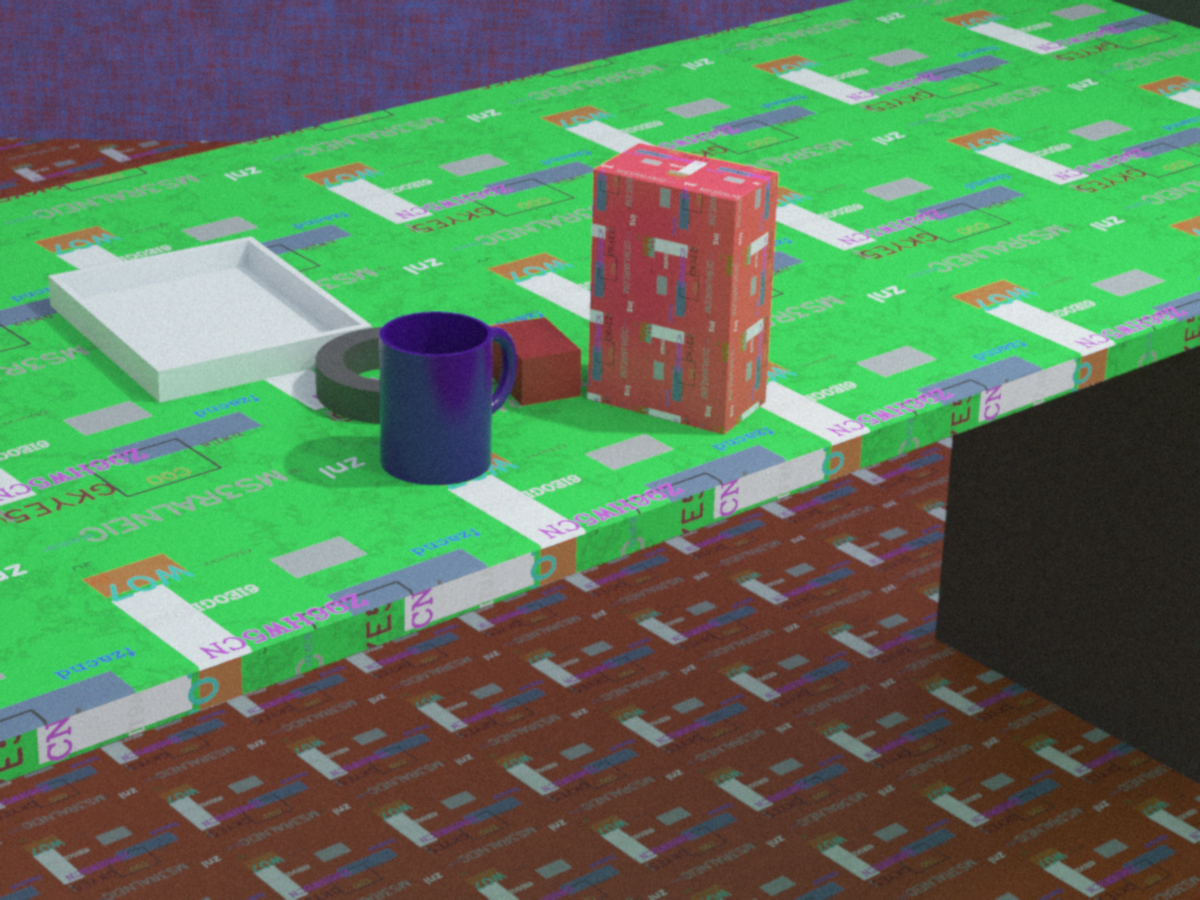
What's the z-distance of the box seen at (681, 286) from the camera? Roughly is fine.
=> 1.9 meters
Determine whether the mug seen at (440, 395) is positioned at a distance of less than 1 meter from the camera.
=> no
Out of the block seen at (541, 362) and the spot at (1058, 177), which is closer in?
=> the block seen at (541, 362)
